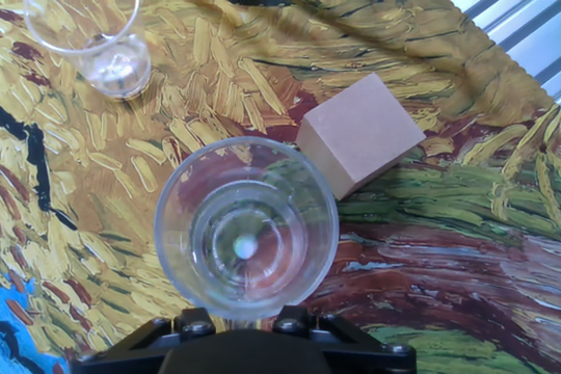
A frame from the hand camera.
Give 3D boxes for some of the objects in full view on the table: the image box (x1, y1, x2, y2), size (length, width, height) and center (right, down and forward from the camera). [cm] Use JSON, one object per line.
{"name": "wooden block", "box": [296, 74, 425, 199], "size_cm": [6.3, 6.0, 5.9], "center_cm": [5.3, -3.1, 34.7]}

